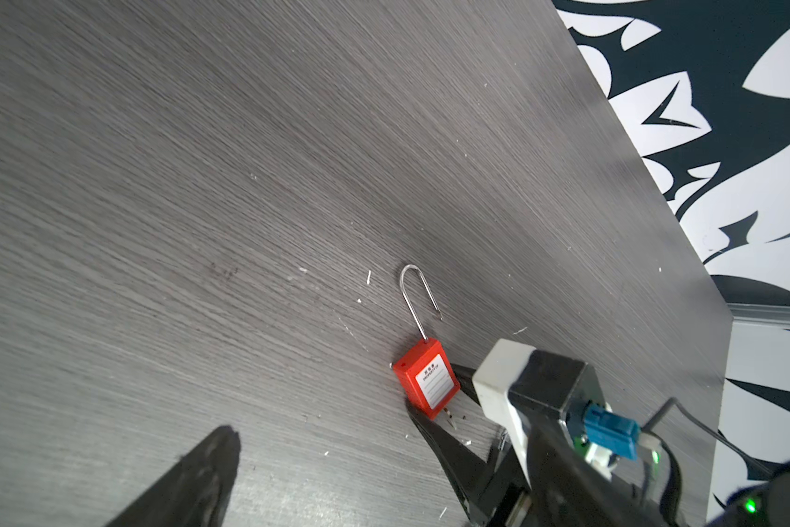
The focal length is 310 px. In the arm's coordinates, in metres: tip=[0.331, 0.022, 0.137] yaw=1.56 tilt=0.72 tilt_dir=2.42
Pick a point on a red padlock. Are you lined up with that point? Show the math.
Red padlock: pixel (424, 371)
Where the gripper would land if it went straight down: (277, 361)
Error right in the image ≈ 0.104 m
Error up in the image ≈ -0.015 m
Image right, in the arm's axes = (cos(yaw), sin(yaw)) = (cos(1.56), sin(1.56)) = (0.011, 1.000)
Image up, in the arm's axes = (-sin(yaw), cos(yaw)) = (-1.000, 0.011)
Move = error right × image right + error up × image up = 0.104 × (0.011, 1.000) + (-0.015) × (-1.000, 0.011) = (0.016, 0.104) m
Target = tip + move = (0.331, 0.022) + (0.016, 0.104) = (0.347, 0.126) m
Length of the move = √(0.016² + 0.104²) = 0.105 m
Lined up (within 0.02 m)? 0.105 ≥ 0.02, so no
